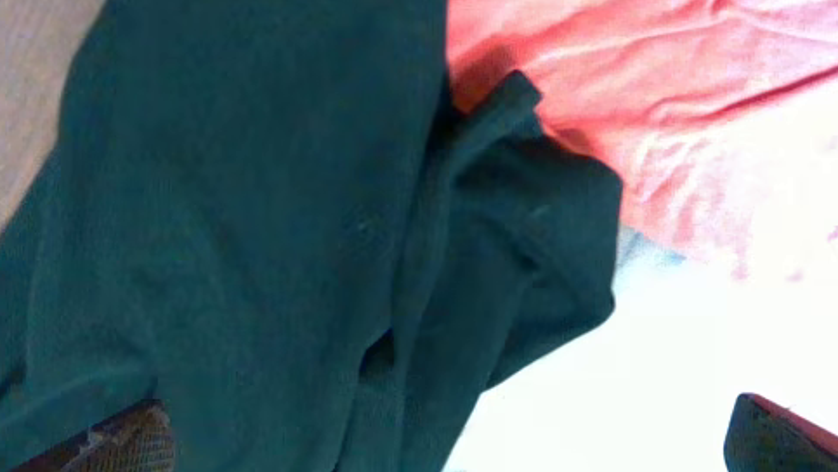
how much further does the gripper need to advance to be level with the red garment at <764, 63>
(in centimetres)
20.1 cm.

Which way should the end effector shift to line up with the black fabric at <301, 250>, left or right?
Left.

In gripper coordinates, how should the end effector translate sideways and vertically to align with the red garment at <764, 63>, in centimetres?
Right 14.8 cm, up 3.7 cm.

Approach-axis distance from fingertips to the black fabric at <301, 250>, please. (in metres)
0.205 m.

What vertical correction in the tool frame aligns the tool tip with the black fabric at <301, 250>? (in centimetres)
Down 6.4 cm.

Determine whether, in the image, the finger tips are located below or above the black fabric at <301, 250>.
Below.

